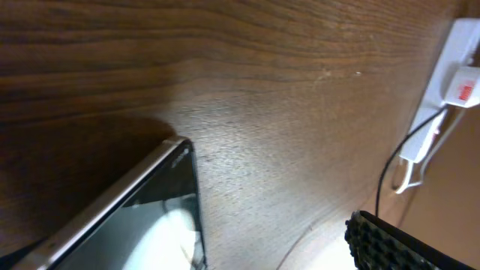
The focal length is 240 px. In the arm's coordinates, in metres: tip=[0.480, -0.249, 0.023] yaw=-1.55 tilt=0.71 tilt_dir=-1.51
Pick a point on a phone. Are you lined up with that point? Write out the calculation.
Phone: at (136, 232)
Spot straight below the gripper: (203, 191)
Error right in the picture ≈ -0.033 m
Error up in the picture ≈ 0.005 m (as if seen from straight overhead; perspective puts the point's pixel below the landing spot)
Picture right, in the arm's axes = (cos(yaw), sin(yaw)) = (cos(-1.55), sin(-1.55)) = (0.021, -1.000)
Picture up, in the arm's axes = (-sin(yaw), cos(yaw)) = (1.000, 0.021)
Move = error right × picture right + error up × picture up = -0.033 × (0.021, -1.000) + 0.005 × (1.000, 0.021) = (0.004, 0.033) m
Target = tip + move = (0.480, -0.249) + (0.004, 0.033) = (0.484, -0.216) m
Length of the move = √(0.004² + 0.033²) = 0.033 m
Lined up (within 0.02 m)? 0.033 ≥ 0.02, so no
